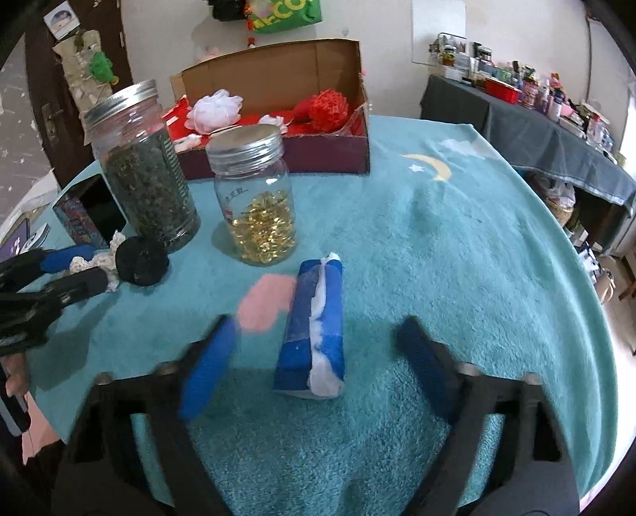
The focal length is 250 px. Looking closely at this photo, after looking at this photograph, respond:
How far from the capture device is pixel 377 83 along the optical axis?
101.5 centimetres

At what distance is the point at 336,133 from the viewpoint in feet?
0.616

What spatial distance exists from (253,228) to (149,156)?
0.289 ft

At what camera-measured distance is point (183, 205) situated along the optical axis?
164 millimetres

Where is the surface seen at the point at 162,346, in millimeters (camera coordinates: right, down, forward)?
(-89, 54, 115)

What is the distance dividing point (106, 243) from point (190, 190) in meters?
0.109

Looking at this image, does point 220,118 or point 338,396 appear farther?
point 220,118

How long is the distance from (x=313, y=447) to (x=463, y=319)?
0.100 metres

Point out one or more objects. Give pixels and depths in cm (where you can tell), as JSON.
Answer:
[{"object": "fluffy teal blanket", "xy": [456, 237], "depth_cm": 15.7}, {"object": "blue pack", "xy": [313, 329], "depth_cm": 10.5}, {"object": "side table", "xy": [557, 131]}]

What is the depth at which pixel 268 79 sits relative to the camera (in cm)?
36.3

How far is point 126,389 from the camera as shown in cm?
5.2

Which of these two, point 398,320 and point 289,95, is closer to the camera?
point 398,320

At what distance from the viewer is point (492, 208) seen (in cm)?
18.0

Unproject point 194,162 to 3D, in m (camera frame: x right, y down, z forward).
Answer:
(-0.128, -0.096, 0.224)

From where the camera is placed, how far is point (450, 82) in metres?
0.710

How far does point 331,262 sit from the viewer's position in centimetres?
13.3

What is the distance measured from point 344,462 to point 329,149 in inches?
8.65

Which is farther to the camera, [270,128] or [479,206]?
[479,206]
